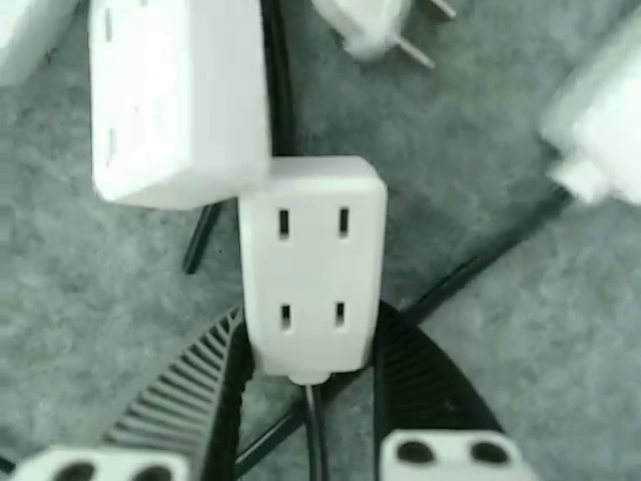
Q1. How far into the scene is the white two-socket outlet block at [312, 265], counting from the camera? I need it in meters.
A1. 0.096 m

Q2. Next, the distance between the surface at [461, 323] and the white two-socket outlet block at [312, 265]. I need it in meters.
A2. 0.057 m

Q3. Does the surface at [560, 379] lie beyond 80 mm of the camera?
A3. yes

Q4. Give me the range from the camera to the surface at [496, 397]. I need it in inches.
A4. 5.4 in

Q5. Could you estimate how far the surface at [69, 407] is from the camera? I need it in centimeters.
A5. 12.9 cm

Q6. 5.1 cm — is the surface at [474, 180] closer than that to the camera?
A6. no

